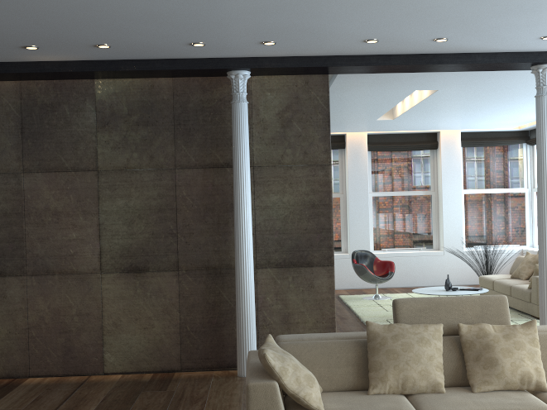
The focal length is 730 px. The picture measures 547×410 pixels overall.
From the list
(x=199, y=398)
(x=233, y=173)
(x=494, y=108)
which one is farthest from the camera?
(x=494, y=108)

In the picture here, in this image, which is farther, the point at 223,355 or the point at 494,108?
the point at 494,108

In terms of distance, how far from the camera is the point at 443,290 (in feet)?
32.6

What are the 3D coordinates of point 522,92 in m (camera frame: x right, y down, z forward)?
(3.20, -1.45, 9.39)

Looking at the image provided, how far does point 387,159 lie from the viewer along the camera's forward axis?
1446cm

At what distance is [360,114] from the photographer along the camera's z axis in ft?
36.9

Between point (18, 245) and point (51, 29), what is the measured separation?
246 cm

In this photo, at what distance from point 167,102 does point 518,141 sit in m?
9.22

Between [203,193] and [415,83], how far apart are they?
2942 mm

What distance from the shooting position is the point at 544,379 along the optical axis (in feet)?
14.9

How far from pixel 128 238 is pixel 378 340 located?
10.8 ft

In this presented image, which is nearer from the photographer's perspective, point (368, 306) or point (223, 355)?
point (223, 355)

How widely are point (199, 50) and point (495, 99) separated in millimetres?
5108

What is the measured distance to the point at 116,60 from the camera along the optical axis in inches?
268

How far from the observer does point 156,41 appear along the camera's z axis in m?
6.13

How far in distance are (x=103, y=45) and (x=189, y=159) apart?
1.51 m

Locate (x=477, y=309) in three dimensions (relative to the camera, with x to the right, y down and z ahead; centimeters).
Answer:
(138, 71, 493)

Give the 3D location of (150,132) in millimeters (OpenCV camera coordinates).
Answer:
(-1207, -709, 7229)

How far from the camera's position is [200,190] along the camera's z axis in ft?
23.7

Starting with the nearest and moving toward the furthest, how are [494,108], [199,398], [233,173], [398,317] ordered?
1. [398,317]
2. [199,398]
3. [233,173]
4. [494,108]

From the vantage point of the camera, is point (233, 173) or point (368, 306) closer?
point (233, 173)

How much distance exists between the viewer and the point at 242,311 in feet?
22.7

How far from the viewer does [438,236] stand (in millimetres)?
14436
